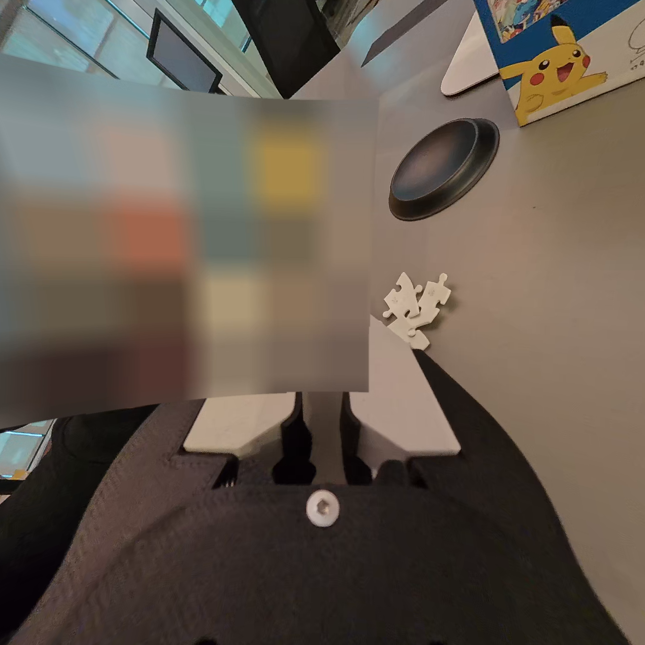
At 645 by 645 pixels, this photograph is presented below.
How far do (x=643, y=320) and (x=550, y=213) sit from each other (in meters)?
0.07

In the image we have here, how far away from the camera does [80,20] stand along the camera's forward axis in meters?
3.22

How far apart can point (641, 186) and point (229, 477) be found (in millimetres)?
204

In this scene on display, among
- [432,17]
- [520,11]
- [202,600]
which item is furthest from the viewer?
[432,17]

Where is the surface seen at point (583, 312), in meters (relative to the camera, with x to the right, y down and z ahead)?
(0.118, -0.004, 0.123)

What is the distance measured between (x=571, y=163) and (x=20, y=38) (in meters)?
5.44

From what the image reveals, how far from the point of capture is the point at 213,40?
3.69 metres

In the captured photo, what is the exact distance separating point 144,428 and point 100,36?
5552 mm

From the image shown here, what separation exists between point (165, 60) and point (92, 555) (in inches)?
78.45

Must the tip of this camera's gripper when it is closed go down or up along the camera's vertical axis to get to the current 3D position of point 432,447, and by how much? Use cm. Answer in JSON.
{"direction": "down", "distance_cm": 4.5}

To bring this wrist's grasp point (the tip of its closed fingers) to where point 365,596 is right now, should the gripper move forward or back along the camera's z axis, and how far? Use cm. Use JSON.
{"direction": "back", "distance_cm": 11.2}

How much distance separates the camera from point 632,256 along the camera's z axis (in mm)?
118

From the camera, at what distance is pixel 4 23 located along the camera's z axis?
9.189 ft

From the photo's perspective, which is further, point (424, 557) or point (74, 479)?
point (74, 479)

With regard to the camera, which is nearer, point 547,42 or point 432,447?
point 432,447

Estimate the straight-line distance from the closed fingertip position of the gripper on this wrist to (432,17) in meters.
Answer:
0.43

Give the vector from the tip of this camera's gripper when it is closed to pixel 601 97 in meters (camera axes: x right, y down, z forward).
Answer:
(0.157, -0.112, 0.000)

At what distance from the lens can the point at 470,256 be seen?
17.5cm

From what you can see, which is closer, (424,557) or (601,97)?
(424,557)

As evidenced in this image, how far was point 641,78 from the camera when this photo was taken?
0.14 meters

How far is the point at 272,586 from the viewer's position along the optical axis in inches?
1.60

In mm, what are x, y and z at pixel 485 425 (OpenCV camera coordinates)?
(42, 26, 69)

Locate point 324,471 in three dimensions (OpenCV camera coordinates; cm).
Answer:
(0.1, 10.7, 19.4)

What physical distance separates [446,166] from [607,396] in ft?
0.58

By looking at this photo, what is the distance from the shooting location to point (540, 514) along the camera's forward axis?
0.173 feet

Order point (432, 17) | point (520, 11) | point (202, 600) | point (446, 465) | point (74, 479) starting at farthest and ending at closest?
1. point (432, 17)
2. point (74, 479)
3. point (520, 11)
4. point (446, 465)
5. point (202, 600)

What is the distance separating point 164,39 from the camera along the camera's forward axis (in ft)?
4.10
